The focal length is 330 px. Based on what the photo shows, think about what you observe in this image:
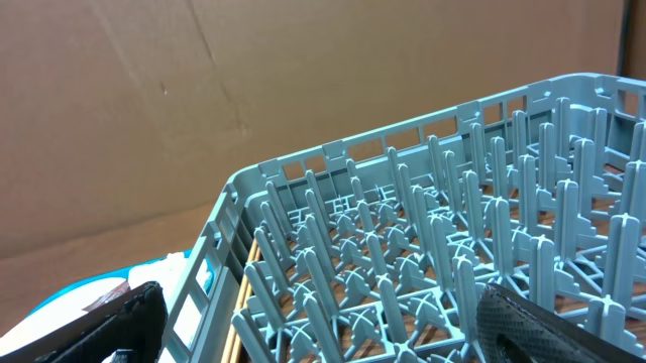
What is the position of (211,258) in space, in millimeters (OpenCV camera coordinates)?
(-111, 81, 336)

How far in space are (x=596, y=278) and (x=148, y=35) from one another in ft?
2.133

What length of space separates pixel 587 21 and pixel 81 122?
88.9cm

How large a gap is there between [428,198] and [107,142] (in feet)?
1.866

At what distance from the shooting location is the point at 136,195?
2.117ft

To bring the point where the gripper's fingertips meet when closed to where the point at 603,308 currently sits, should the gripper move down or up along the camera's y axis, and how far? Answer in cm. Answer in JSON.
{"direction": "down", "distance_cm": 4.4}

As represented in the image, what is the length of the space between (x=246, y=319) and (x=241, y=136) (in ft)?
1.384

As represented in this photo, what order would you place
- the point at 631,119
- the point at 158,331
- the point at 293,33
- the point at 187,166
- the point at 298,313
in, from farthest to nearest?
the point at 187,166, the point at 293,33, the point at 631,119, the point at 298,313, the point at 158,331

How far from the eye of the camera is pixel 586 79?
1.319ft

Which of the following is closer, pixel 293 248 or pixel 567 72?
pixel 293 248

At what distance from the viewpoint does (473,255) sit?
0.312 meters

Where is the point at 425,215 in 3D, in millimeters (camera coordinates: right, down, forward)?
(106, 35, 329)

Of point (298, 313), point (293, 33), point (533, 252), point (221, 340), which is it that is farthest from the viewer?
point (293, 33)

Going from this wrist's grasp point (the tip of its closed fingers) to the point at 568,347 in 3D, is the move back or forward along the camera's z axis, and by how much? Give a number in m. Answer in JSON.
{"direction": "back", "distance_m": 0.034}

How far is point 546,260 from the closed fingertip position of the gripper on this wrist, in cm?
19.1

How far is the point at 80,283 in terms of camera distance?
0.466 m

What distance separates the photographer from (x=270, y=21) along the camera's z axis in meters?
0.525

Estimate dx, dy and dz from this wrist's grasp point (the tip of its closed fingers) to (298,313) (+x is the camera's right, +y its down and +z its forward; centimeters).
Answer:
(-2.2, 9.8, 23.1)

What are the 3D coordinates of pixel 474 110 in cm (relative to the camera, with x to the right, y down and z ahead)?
(20.3, -9.1, 42.7)

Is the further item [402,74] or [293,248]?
[402,74]

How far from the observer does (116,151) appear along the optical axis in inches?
23.93

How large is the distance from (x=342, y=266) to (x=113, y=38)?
514mm

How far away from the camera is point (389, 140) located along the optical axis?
56.3 cm

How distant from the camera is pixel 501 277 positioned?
0.928 feet

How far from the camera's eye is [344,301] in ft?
1.021

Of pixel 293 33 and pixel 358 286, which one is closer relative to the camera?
pixel 358 286

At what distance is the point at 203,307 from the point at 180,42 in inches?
17.17
